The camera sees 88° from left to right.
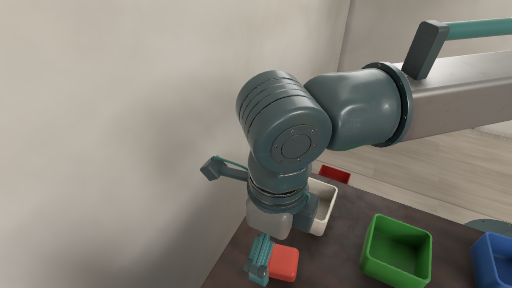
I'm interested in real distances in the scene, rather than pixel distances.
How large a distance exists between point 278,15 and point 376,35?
1.380 meters

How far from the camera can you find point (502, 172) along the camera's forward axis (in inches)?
67.23

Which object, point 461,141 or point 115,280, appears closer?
point 115,280

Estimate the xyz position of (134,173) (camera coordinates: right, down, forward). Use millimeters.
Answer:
(-239, 58, 521)

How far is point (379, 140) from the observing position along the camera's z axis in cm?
24.3

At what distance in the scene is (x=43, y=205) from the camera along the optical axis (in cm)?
38.1

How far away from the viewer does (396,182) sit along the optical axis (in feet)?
5.476

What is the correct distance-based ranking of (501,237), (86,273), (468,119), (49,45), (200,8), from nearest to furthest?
(468,119)
(49,45)
(501,237)
(86,273)
(200,8)

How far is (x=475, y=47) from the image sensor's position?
1.725m

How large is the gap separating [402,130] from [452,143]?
2132 millimetres

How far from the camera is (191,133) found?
65.1 cm

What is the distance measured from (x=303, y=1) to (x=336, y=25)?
76.9cm

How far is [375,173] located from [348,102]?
5.536ft

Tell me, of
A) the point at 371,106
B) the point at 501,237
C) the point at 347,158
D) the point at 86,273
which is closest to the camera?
the point at 371,106

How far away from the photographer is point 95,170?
0.441 m

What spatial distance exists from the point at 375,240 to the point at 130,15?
0.562 metres

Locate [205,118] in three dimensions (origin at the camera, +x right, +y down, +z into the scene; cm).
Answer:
(-13.1, -6.6, 68.7)

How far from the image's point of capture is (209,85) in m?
0.659

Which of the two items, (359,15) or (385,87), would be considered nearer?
(385,87)

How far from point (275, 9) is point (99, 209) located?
29.94 inches

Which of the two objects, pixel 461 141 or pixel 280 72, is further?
pixel 461 141

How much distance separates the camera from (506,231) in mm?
1150

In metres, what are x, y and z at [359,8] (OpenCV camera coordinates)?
(0.742, -0.971, 1.897)
